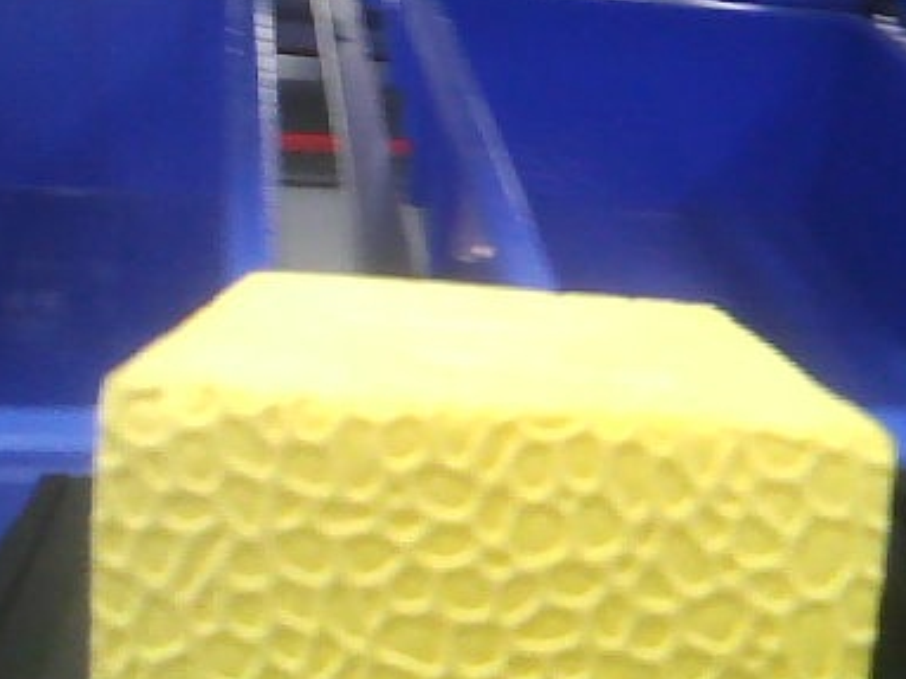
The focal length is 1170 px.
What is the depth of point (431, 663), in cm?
8.1
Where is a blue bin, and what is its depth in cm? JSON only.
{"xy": [784, 169], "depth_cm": 89.0}
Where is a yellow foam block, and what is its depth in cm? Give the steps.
Location: (462, 559)
Opposite edges: (93, 555), (883, 555)
Apparent size = 883 - 93 = 790 px
Physical size ~ 5.5 cm
Depth = focal length * physical size / apparent size = 1170 * 5.5 / 790 = 8.1 cm
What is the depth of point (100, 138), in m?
0.818
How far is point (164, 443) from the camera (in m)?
0.076
